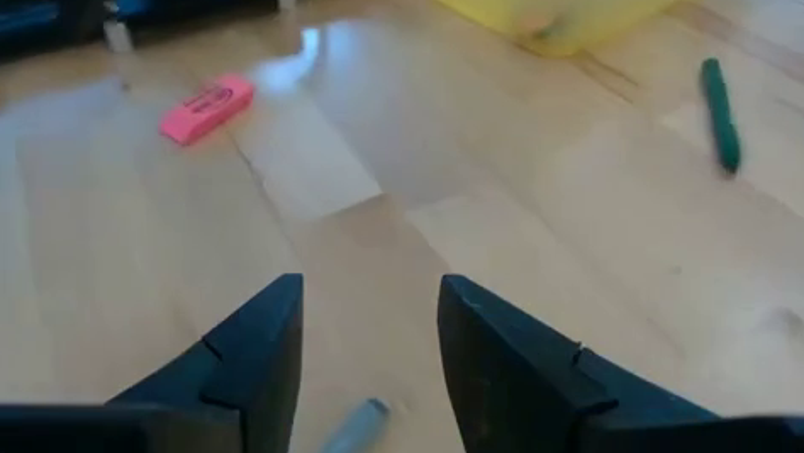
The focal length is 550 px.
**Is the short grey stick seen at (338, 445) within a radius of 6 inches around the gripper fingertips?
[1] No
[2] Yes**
2

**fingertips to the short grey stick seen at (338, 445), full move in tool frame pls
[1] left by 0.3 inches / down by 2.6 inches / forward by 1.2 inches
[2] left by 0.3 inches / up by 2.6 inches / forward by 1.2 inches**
1

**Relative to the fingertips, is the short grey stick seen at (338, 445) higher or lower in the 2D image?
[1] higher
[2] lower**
2

